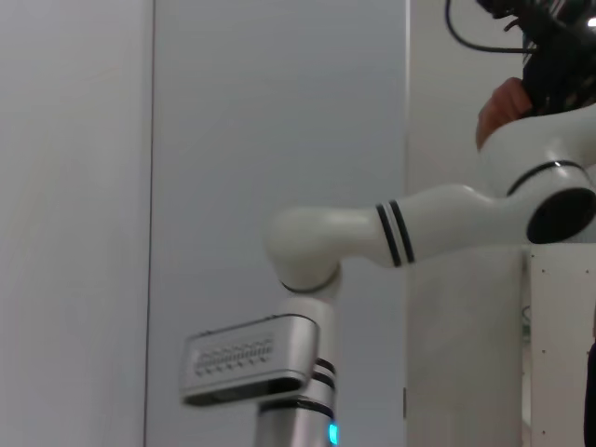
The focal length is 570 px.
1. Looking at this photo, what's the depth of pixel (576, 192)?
Somewhere near 508 mm.
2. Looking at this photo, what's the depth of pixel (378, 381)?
Somewhere near 797 mm.
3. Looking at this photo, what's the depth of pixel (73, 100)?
Somewhere near 718 mm.
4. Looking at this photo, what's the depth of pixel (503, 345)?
Somewhere near 1833 mm.
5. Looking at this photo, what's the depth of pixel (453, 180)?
Somewhere near 1792 mm.
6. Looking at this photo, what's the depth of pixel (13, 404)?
Somewhere near 596 mm.
